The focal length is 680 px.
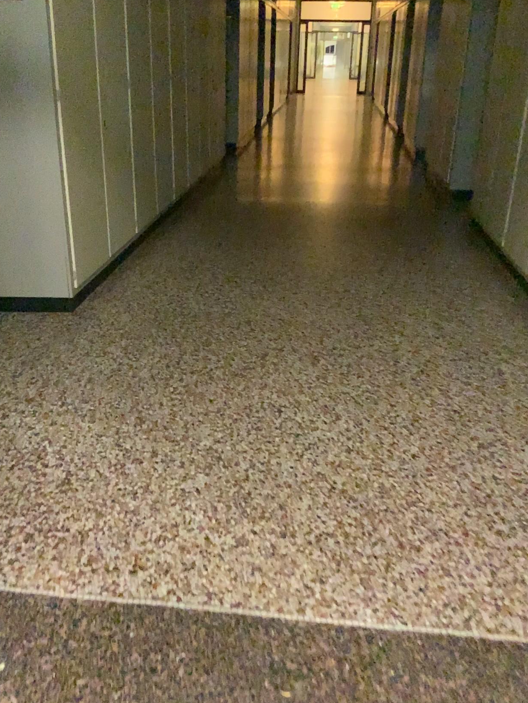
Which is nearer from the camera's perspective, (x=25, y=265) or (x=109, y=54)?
(x=25, y=265)

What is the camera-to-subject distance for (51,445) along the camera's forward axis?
2537 mm

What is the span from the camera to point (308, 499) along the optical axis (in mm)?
2288

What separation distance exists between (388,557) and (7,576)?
3.60ft

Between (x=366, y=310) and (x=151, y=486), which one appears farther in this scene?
(x=366, y=310)

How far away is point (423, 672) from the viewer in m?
1.66

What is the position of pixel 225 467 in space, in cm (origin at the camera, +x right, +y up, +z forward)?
(-14, -42, 245)

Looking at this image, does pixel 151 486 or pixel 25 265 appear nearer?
pixel 151 486

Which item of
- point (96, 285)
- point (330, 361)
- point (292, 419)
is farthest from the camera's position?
point (96, 285)

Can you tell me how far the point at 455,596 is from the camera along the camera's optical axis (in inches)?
74.6

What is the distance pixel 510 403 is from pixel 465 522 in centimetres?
89

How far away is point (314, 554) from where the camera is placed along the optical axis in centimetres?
204

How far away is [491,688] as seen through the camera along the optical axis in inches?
64.2

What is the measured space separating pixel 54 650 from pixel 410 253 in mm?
3975

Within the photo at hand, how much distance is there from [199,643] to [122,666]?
0.64 feet

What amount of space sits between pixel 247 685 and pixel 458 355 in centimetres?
216

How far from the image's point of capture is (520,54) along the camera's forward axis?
176 inches

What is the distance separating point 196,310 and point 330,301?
0.81 m

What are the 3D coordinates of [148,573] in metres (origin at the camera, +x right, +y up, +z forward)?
(-0.33, -0.63, 1.94)

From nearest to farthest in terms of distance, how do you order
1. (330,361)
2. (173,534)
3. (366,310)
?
(173,534) < (330,361) < (366,310)

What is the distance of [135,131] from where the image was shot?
15.4 ft

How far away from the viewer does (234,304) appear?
157 inches

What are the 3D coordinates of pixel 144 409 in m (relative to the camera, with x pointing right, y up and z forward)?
(-0.49, -0.24, 2.81)
